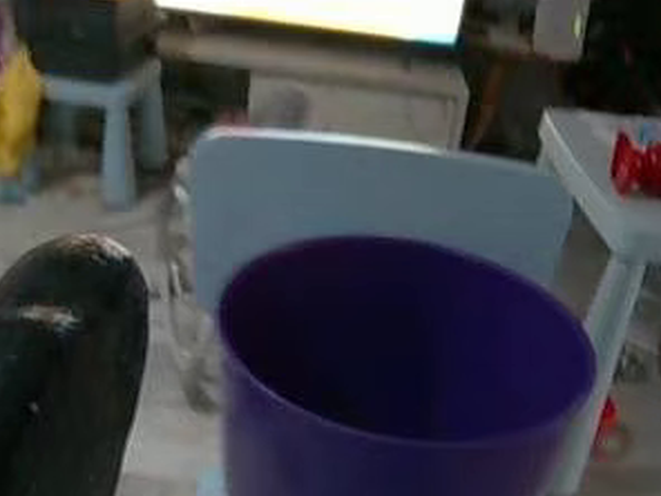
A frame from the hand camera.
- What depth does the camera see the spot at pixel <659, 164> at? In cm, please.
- 127.3 cm
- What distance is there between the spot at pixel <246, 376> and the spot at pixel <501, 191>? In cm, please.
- 36.9 cm
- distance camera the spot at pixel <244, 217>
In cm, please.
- 86.8 cm
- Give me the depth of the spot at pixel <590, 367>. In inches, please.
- 26.9 in
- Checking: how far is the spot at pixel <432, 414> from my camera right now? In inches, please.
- 32.8 in
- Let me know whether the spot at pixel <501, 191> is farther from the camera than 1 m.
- no
